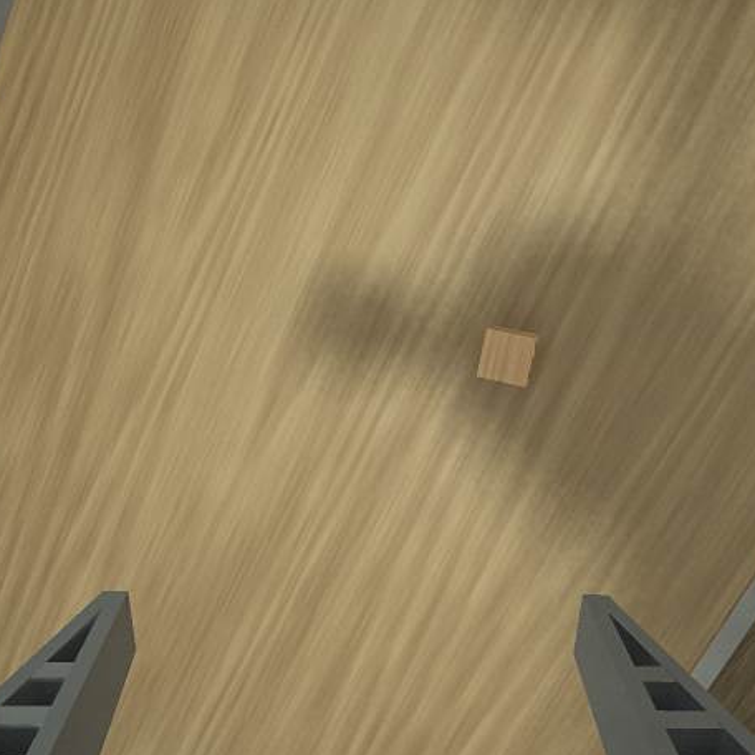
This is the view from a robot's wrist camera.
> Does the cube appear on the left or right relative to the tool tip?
right
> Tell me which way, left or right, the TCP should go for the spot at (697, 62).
right
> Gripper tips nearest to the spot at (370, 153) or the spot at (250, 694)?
spot at (370, 153)
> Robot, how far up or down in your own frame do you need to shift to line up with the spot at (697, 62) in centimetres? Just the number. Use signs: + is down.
-8.3
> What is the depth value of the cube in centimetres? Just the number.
39.6
